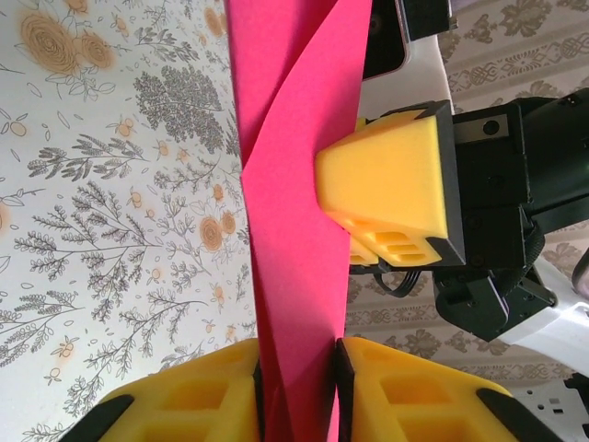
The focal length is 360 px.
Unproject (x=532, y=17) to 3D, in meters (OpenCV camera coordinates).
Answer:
(0.380, -0.329, 0.575)

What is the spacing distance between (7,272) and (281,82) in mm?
225

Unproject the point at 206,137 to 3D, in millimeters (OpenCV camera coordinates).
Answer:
(-110, -101, 432)

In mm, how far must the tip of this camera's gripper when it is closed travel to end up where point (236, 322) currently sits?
343

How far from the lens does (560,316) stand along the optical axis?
25.5 centimetres

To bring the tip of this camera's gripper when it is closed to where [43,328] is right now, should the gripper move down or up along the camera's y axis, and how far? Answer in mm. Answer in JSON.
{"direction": "down", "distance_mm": 33}

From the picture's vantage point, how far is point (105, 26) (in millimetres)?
314

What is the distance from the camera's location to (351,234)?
10.3 centimetres

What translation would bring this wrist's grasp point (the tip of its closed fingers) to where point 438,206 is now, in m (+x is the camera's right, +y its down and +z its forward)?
(0.036, -0.038, 0.003)

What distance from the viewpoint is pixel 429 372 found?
70 millimetres

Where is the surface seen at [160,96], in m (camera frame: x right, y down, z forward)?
(-0.141, -0.129, 0.367)

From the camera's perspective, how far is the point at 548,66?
0.58 m

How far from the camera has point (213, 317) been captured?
0.38m

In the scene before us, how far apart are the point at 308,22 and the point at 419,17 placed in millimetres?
92

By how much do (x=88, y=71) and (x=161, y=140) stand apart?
8.6cm

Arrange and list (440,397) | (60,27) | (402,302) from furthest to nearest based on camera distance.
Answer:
(402,302) > (60,27) > (440,397)

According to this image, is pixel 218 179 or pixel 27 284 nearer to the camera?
pixel 27 284

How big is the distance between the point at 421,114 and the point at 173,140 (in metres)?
0.32

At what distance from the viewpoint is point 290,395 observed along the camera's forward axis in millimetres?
76

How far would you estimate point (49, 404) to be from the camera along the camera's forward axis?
219 mm

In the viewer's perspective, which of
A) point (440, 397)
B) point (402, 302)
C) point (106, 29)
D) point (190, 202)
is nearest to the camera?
point (440, 397)

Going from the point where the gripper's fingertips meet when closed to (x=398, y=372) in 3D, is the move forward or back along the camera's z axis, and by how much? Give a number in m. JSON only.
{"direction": "back", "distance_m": 0.024}

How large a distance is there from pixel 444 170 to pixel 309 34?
5.1 centimetres

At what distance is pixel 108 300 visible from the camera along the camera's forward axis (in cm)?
27.0

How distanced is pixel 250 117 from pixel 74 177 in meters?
0.24

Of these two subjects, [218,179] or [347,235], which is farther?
[218,179]

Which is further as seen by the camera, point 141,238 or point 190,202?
point 190,202
